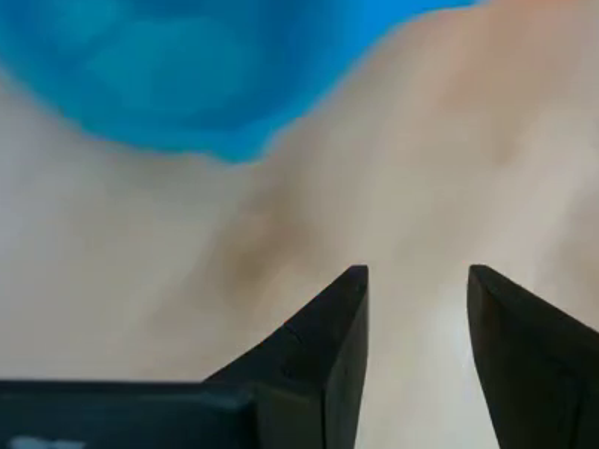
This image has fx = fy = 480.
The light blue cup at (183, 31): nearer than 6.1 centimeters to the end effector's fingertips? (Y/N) N
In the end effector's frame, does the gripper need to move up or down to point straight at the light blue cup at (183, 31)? up
